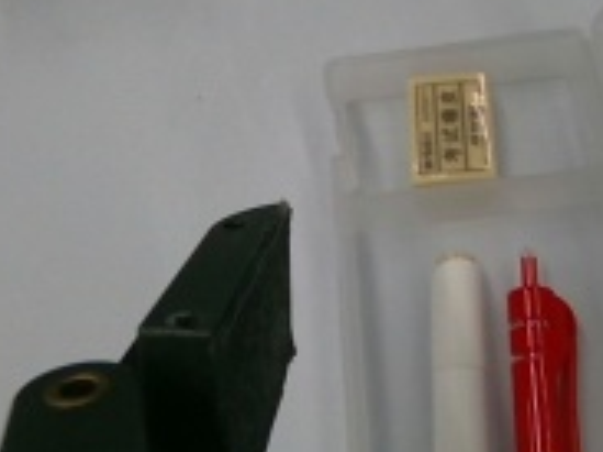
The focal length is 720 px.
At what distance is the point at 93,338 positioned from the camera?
20.0cm

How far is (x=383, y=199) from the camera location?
0.647 ft

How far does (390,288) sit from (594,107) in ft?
0.257

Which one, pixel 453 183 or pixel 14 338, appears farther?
pixel 14 338

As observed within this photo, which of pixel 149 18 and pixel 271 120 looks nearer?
pixel 271 120

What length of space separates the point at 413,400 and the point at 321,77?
9.9cm

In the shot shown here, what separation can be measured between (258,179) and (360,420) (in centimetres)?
7.3

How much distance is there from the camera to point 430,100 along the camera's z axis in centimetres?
19.0

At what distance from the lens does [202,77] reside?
0.226 meters

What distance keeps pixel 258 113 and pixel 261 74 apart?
0.014 m

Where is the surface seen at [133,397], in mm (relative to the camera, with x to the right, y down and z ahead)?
(-15, 16, 69)

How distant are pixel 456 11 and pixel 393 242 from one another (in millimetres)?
78

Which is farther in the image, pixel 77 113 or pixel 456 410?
pixel 77 113

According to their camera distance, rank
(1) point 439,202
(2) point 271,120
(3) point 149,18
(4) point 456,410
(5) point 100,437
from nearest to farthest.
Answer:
(5) point 100,437
(4) point 456,410
(1) point 439,202
(2) point 271,120
(3) point 149,18

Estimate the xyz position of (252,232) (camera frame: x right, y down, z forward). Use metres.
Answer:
(-0.006, 0.001, 0.094)

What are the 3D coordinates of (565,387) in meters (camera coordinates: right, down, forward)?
(0.061, 0.037, 0.159)

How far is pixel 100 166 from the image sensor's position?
0.220 metres

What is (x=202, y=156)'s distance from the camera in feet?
0.703

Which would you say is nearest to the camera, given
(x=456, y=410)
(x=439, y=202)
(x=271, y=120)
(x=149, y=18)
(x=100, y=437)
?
(x=100, y=437)

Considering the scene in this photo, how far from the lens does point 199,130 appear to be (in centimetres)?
21.8

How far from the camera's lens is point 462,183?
18.1 centimetres

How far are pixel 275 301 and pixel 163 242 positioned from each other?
0.119 meters

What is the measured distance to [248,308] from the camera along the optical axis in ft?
0.270
